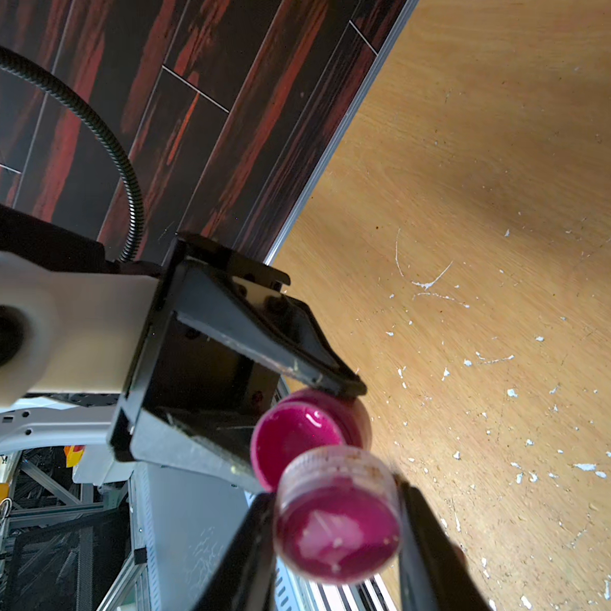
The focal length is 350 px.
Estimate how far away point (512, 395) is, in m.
0.32
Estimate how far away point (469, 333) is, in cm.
36.3
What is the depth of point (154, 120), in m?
0.56
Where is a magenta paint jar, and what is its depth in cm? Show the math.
Location: (338, 496)
Edges: (275, 514), (400, 514)
Apparent size = 400 - 275 = 125 px
True size ≈ 2.9 cm
Distance = focal length · true size / apparent size = 350 · 2.9 / 125 = 8.1 cm
